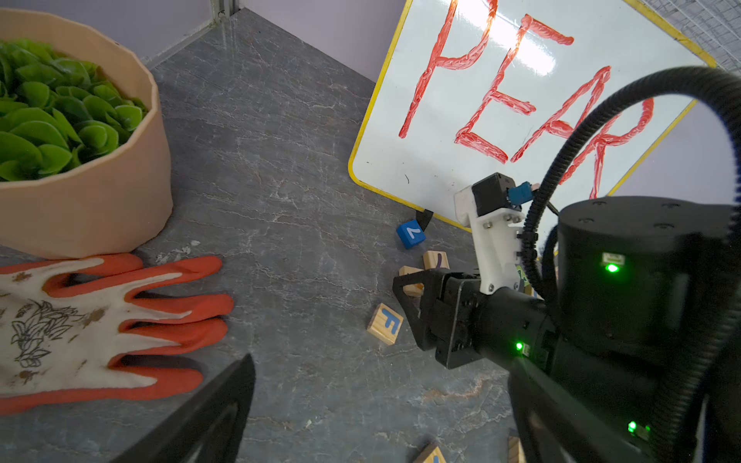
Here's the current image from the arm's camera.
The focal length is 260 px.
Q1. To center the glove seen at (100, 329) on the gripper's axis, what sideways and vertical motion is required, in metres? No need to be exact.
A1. You'd move 0.20 metres left and 0.06 metres down.

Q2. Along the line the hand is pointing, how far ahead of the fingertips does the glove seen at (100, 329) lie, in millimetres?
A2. 77 millimetres in the pointing direction.

